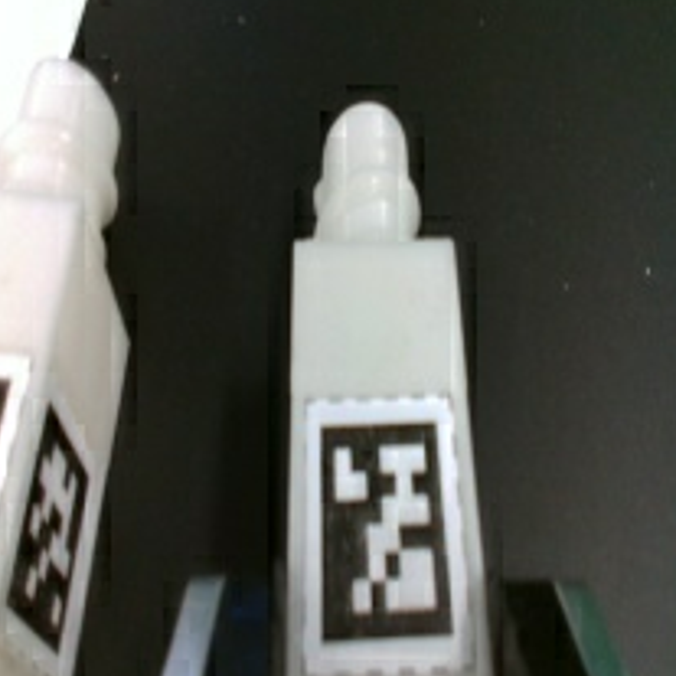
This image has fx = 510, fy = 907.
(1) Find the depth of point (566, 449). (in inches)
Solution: approximately 4.7 inches
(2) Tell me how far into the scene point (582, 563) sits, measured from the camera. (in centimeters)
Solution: approximately 11.2 centimeters
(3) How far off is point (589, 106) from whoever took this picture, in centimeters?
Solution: approximately 15.3 centimeters
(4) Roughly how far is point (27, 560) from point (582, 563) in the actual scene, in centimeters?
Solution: approximately 10.8 centimeters
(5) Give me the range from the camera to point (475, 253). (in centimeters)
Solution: approximately 13.6 centimeters
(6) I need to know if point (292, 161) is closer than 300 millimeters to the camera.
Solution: yep
